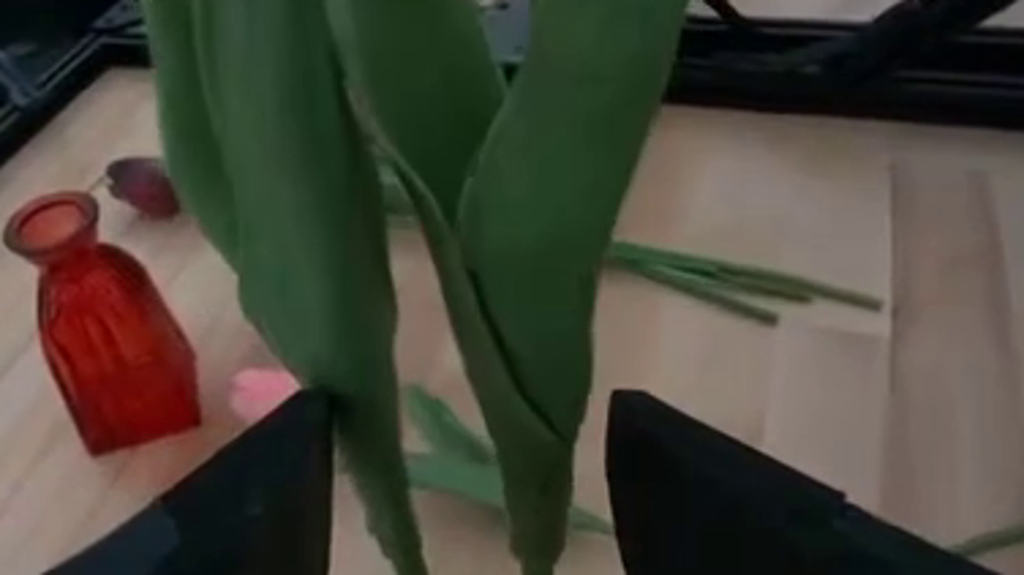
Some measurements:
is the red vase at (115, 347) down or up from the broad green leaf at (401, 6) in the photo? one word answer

down

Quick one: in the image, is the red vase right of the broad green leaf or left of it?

left

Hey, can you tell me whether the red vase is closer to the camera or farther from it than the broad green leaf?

farther

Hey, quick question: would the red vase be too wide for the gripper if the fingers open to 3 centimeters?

yes

